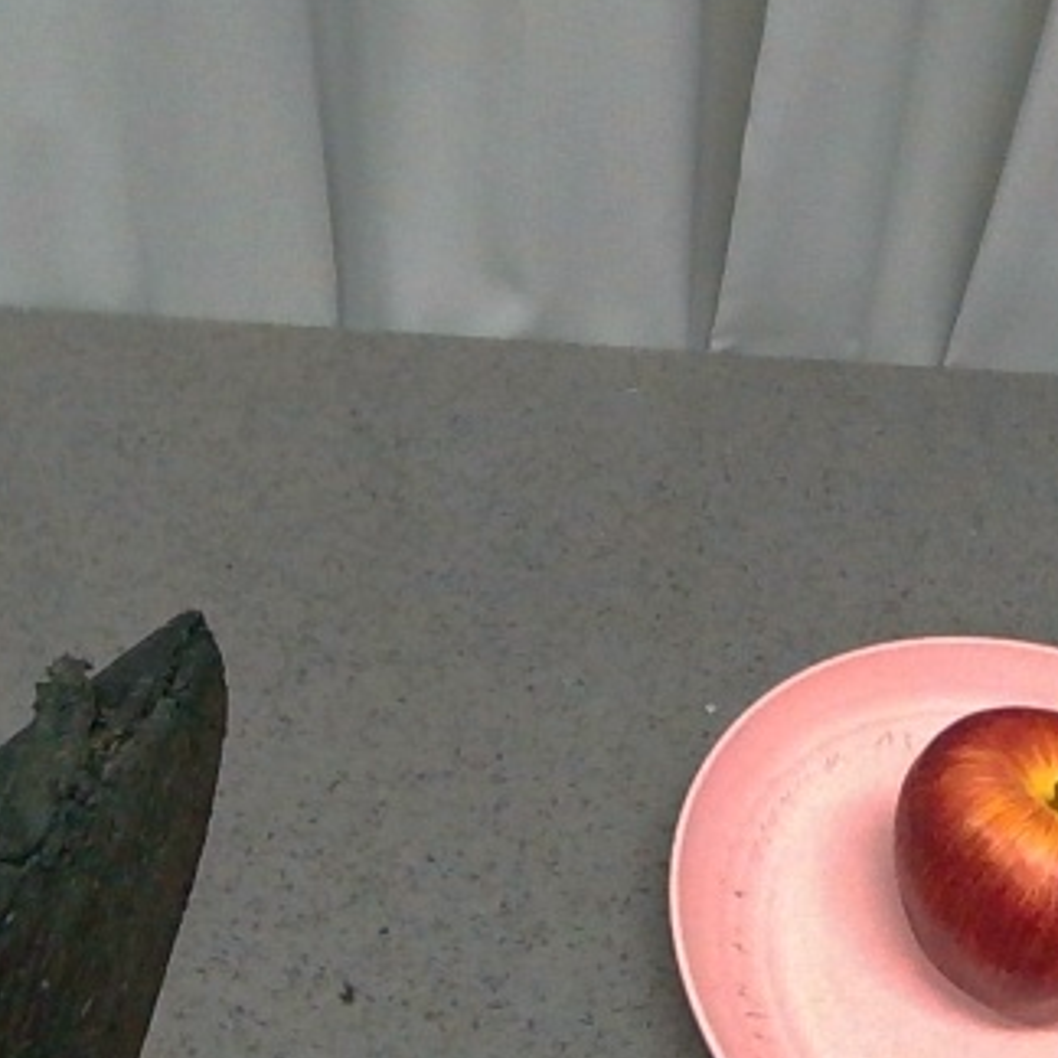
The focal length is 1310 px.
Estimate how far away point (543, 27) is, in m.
0.608
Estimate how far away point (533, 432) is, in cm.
62.7
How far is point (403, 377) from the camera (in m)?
0.659
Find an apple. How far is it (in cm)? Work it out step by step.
Location: (1040, 827)
Opposite edges: (1040, 710), (1040, 1020)
Size in pixels = 1020 - 710 = 310 px
True size: about 8.4 cm
Depth = focal length * true size / size in pixels = 1310 * 8.4 / 310 = 35.5 cm
